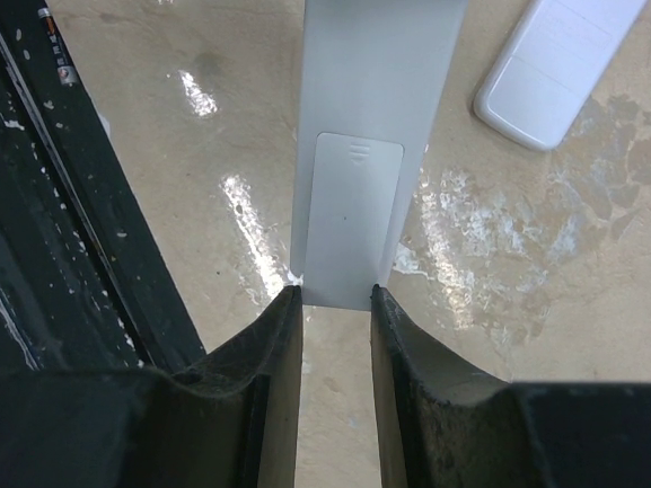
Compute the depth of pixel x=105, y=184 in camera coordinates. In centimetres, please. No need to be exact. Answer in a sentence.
Pixel x=105, y=184 has a depth from the camera of 27 centimetres.

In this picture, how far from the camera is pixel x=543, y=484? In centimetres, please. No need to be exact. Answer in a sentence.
From where the picture was taken, pixel x=543, y=484 is about 3 centimetres away.

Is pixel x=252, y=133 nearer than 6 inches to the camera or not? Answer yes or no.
no

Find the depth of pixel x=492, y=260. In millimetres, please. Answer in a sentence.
Pixel x=492, y=260 sits 273 millimetres from the camera.

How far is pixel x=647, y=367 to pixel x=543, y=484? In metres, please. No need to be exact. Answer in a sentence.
The distance of pixel x=647, y=367 from pixel x=543, y=484 is about 0.33 metres.

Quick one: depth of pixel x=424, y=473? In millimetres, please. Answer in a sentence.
Seen from the camera, pixel x=424, y=473 lies at a depth of 63 millimetres.

